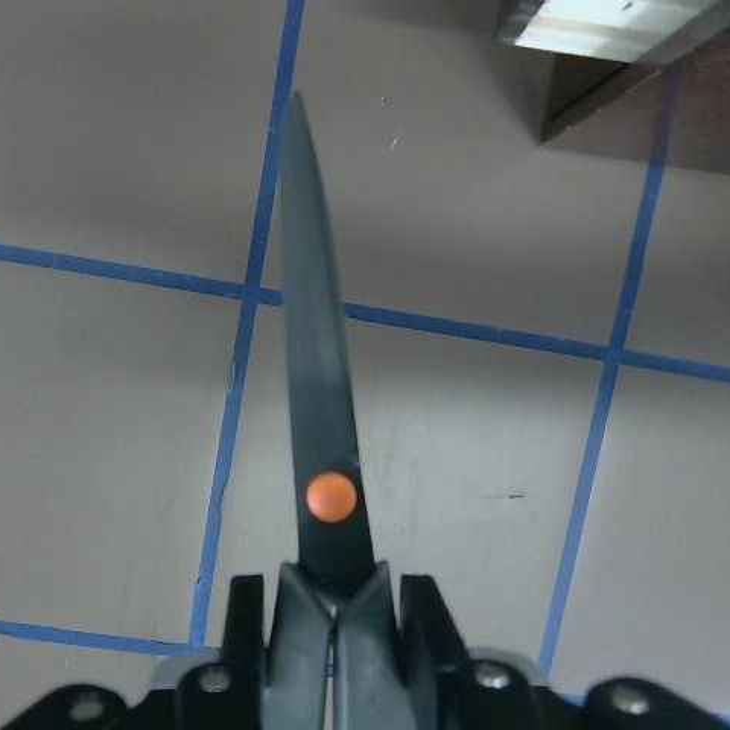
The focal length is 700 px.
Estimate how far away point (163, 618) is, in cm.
46.7
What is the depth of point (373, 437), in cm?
45.7
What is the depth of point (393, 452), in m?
0.46
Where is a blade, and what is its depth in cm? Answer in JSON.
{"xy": [335, 548], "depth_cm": 14.7}
